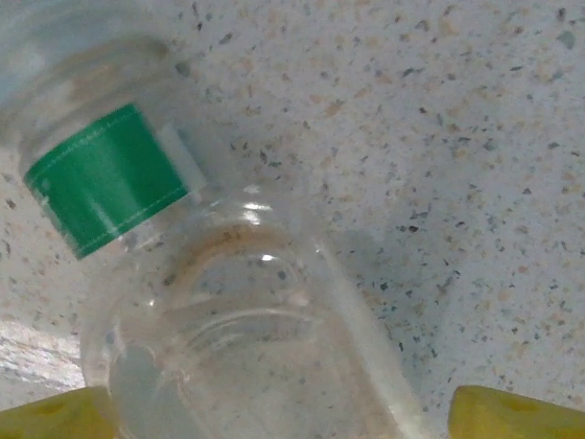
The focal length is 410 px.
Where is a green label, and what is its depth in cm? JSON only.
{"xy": [106, 178], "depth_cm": 7.0}
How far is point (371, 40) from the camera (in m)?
0.114
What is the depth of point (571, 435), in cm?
7.0
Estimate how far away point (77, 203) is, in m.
0.072
